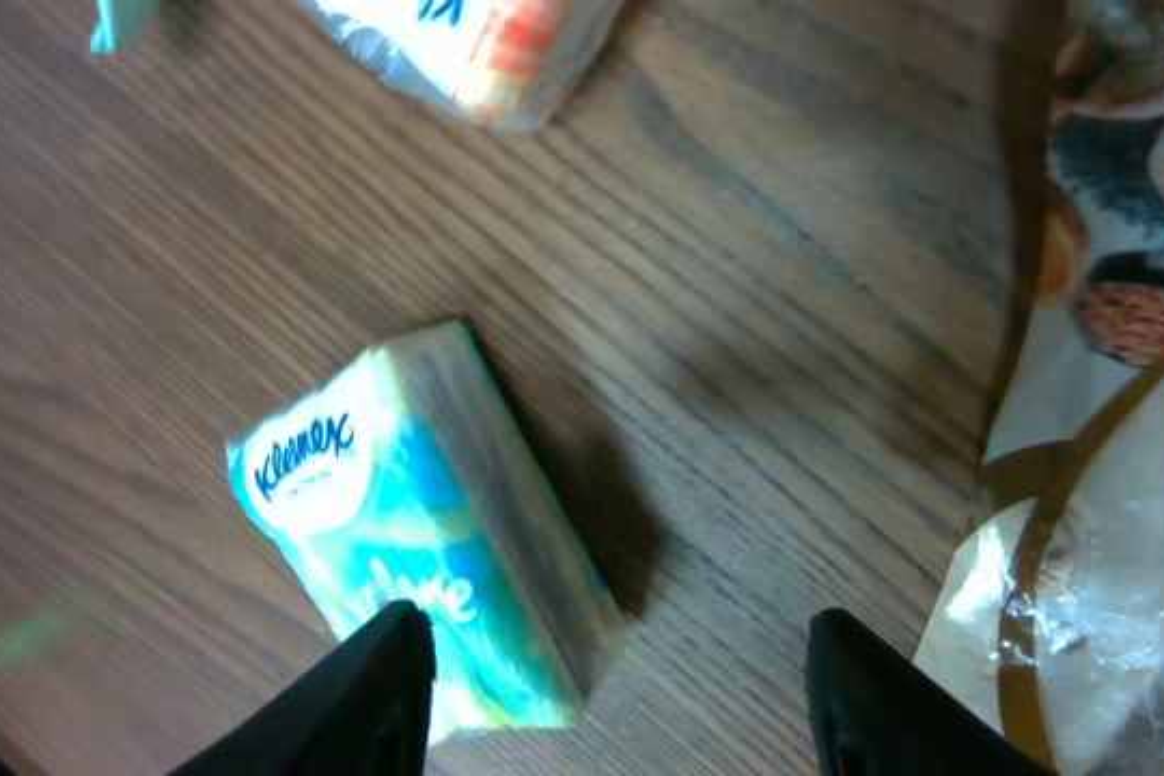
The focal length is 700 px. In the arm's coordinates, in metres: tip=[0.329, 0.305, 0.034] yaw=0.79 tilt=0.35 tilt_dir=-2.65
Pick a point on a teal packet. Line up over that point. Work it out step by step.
Teal packet: at (386, 477)
Spot straight below the gripper: (708, 504)
Error right in the image ≈ -0.049 m
Error up in the image ≈ 0.011 m
Image right, in the arm's axes = (cos(yaw), sin(yaw)) = (cos(0.79), sin(0.79)) = (0.704, 0.710)
Image up, in the arm's axes = (-sin(yaw), cos(yaw)) = (-0.710, 0.704)
Move = error right × image right + error up × image up = -0.049 × (0.704, 0.710) + 0.011 × (-0.710, 0.704) = (-0.042, -0.027) m
Goal = tip + move = (0.329, 0.305) + (-0.042, -0.027) = (0.287, 0.278) m
Length of the move = √((-0.042)² + (-0.027)²) = 0.050 m
Lined up already (within 0.02 m)? 0.050 ≥ 0.02, so no
